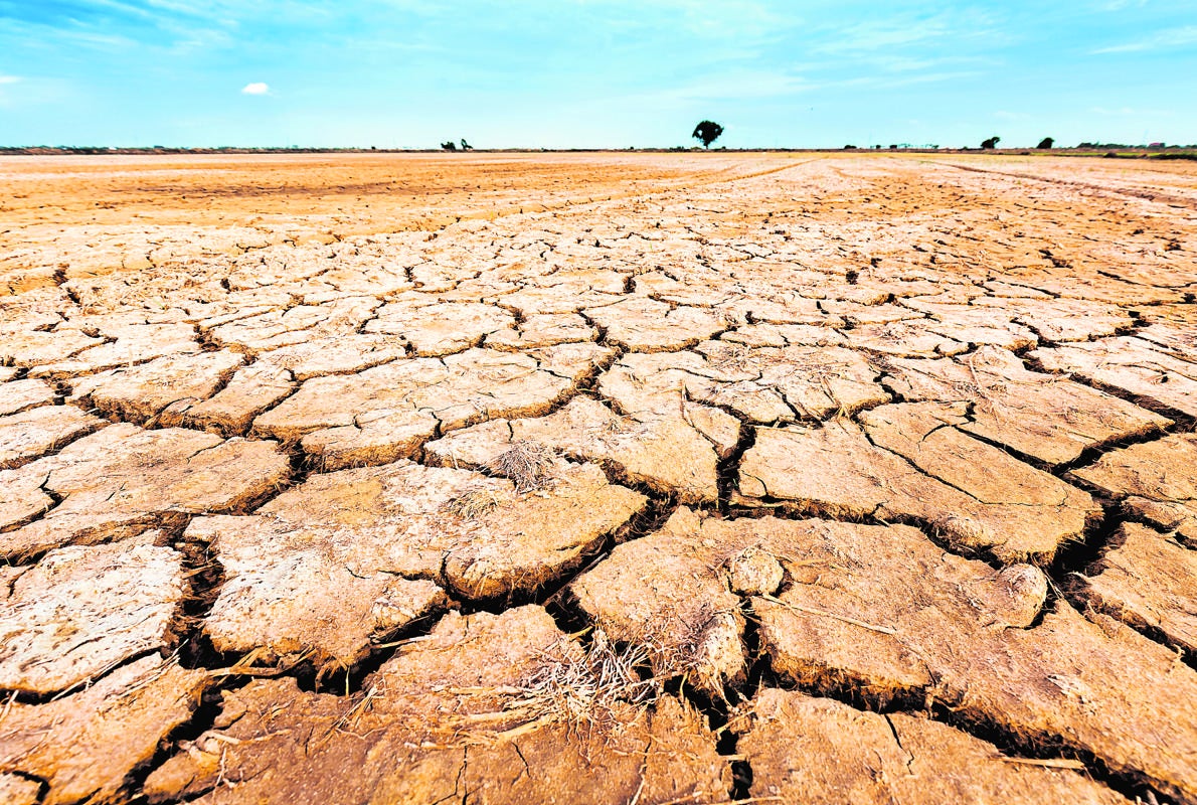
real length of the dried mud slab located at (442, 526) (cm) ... 57.1
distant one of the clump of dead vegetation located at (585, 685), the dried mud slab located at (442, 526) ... dried mud slab
